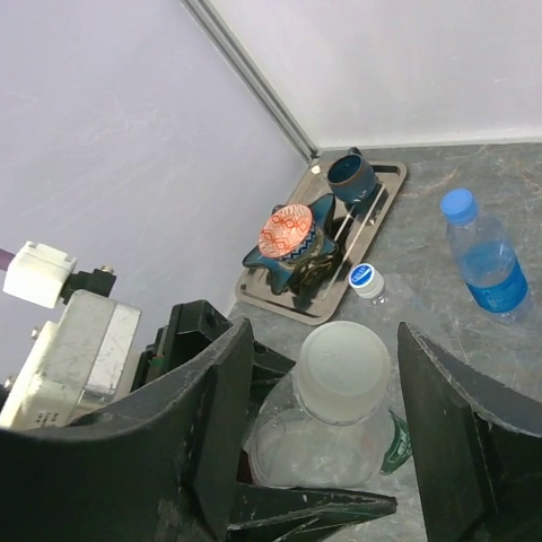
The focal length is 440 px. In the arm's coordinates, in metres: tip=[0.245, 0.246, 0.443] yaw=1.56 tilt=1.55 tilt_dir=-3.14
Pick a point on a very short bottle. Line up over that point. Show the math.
Very short bottle: at (329, 417)
Where the gripper would land: (344, 350)
Gap right in the picture ≈ -0.011 m
Gap up in the picture ≈ -0.019 m
Picture right, in the arm's axes = (cos(yaw), sin(yaw)) = (cos(1.56), sin(1.56)) = (0.011, 1.000)
Picture up, in the arm's axes = (-sin(yaw), cos(yaw)) = (-1.000, 0.011)
Move = gap right × picture right + gap up × picture up = -0.011 × (0.011, 1.000) + (-0.019) × (-1.000, 0.011) = (0.019, -0.011) m
New position = tip + move = (0.245, 0.246) + (0.019, -0.011) = (0.264, 0.235) m
Distance to move = √(0.019² + (-0.011)²) = 0.022 m
Lined up before the move (within 0.02 m)? 0.022 ≥ 0.02, so no
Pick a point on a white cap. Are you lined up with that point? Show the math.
White cap: at (341, 373)
Where the gripper would land: (344, 350)
Gap right in the picture ≈ -0.002 m
Gap up in the picture ≈ -0.008 m
Picture right, in the arm's axes = (cos(yaw), sin(yaw)) = (cos(1.56), sin(1.56)) = (0.011, 1.000)
Picture up, in the arm's axes = (-sin(yaw), cos(yaw)) = (-1.000, 0.011)
Move = gap right × picture right + gap up × picture up = -0.002 × (0.011, 1.000) + (-0.008) × (-1.000, 0.011) = (0.008, -0.002) m
New position = tip + move = (0.245, 0.246) + (0.008, -0.002) = (0.253, 0.244) m
Distance to move = √(0.008² + (-0.002)²) = 0.008 m
Lined up (within 0.02 m)? 0.008 < 0.02, so yes
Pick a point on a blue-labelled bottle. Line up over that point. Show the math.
Blue-labelled bottle: at (484, 256)
Where the gripper would land: (344, 350)
Gap right in the picture ≈ 0.032 m
Gap up in the picture ≈ 0.223 m
Picture right, in the arm's axes = (cos(yaw), sin(yaw)) = (cos(1.56), sin(1.56)) = (0.011, 1.000)
Picture up, in the arm's axes = (-sin(yaw), cos(yaw)) = (-1.000, 0.011)
Move = gap right × picture right + gap up × picture up = 0.032 × (0.011, 1.000) + 0.223 × (-1.000, 0.011) = (-0.223, 0.034) m
New position = tip + move = (0.245, 0.246) + (-0.223, 0.034) = (0.022, 0.280) m
Distance to move = √((-0.223)² + 0.034²) = 0.226 m
Lined up before the move (within 0.02 m)? 0.226 ≥ 0.02, so no
